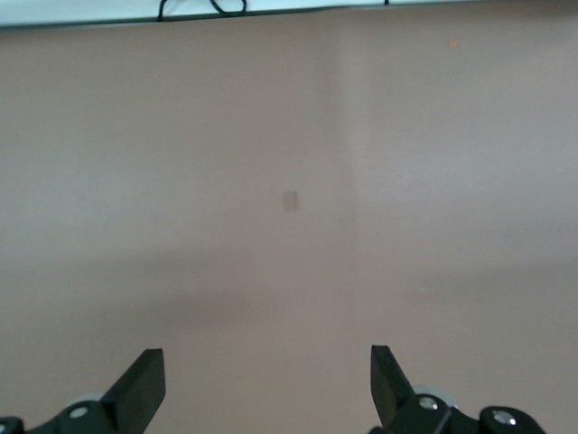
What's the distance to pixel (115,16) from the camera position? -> About 51.9 centimetres
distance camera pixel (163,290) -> About 53.9 centimetres
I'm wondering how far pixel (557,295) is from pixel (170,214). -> About 61.3 centimetres
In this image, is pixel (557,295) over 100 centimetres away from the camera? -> No
